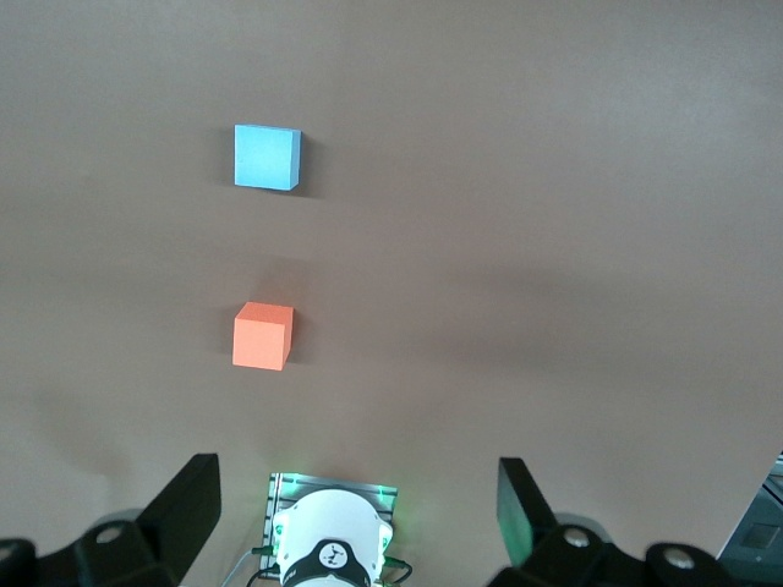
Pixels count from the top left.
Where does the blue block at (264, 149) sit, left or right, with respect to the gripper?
Left.
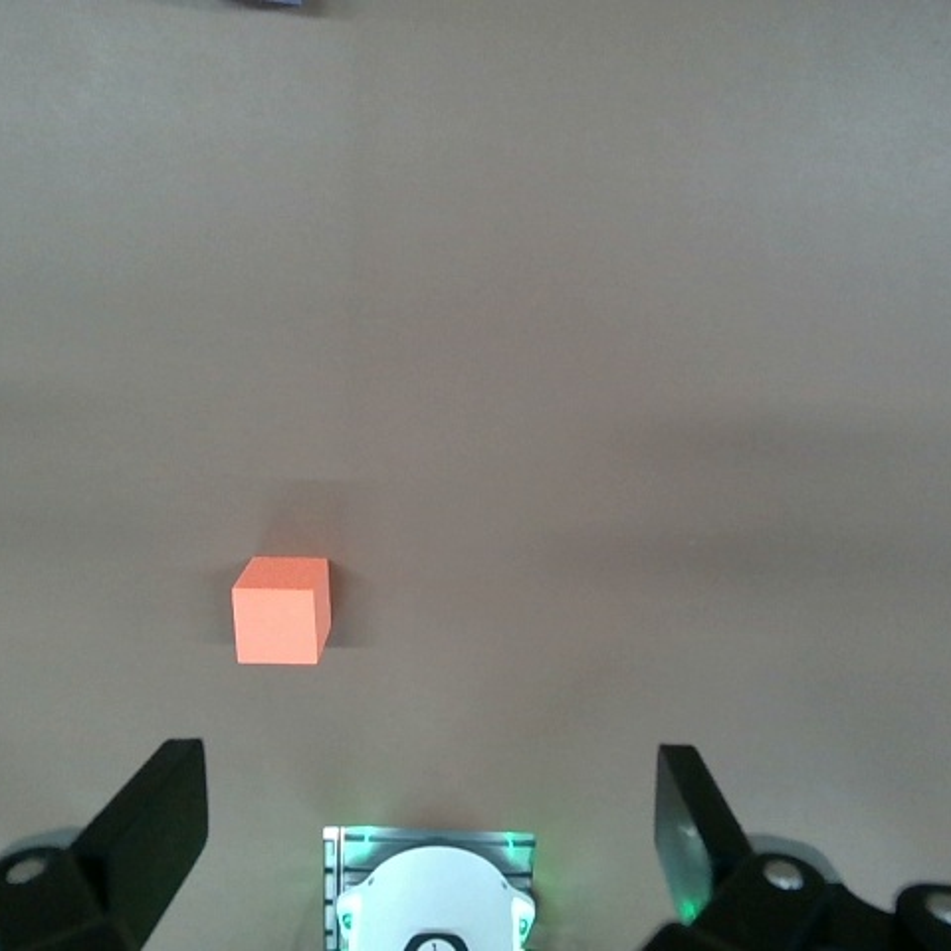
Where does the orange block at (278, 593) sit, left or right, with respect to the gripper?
Left.
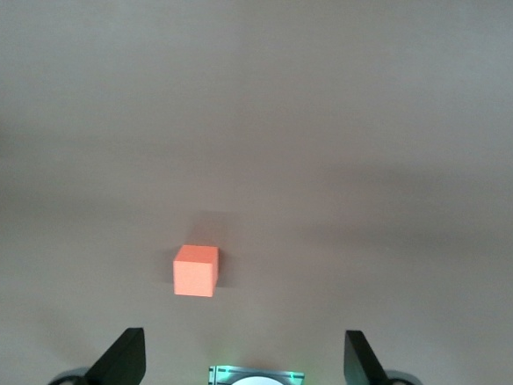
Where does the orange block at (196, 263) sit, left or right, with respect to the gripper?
Left.
